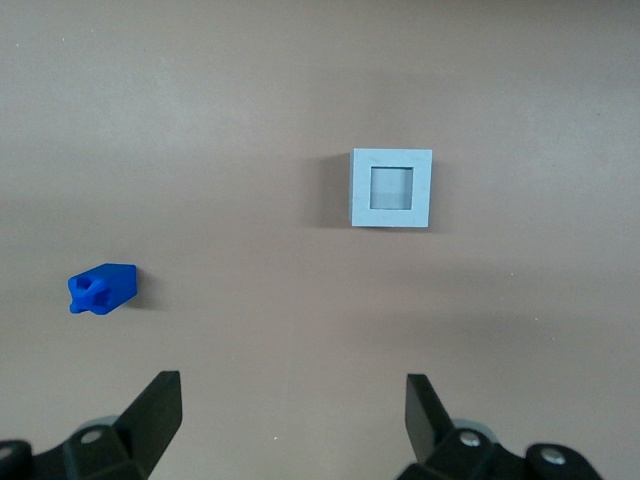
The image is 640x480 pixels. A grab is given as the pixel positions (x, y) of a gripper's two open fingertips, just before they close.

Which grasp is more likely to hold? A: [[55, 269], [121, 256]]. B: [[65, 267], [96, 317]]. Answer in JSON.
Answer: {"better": "B", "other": "misses"}

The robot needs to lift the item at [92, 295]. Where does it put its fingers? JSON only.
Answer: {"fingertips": [[69, 270], [120, 314]]}

